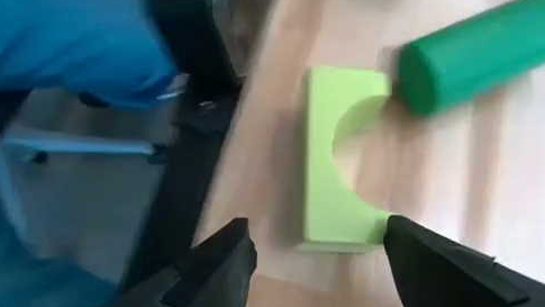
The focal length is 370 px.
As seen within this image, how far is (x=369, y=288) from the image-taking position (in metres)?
0.131

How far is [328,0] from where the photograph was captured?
175 mm

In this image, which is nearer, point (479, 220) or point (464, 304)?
point (464, 304)

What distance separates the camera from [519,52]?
133mm

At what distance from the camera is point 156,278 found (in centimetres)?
6.9

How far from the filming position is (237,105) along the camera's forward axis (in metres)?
0.158

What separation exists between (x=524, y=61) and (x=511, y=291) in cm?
11.0

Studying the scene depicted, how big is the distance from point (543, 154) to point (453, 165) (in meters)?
0.038

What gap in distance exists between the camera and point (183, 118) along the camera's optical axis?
155 mm

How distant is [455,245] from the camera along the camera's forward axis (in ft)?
0.272

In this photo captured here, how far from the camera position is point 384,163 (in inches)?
5.77

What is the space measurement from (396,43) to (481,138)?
5.6 cm

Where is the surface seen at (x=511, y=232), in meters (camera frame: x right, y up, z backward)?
(0.092, -0.030, -0.134)

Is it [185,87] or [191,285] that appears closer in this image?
[191,285]

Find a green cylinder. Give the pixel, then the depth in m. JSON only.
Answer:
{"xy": [486, 51], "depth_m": 0.131}

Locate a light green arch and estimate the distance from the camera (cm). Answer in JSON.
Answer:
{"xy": [335, 175], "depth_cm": 11.4}

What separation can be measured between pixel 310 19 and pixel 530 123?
106 mm

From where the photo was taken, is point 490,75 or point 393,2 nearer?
point 490,75

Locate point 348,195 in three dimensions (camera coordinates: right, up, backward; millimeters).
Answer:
(24, -13, -112)
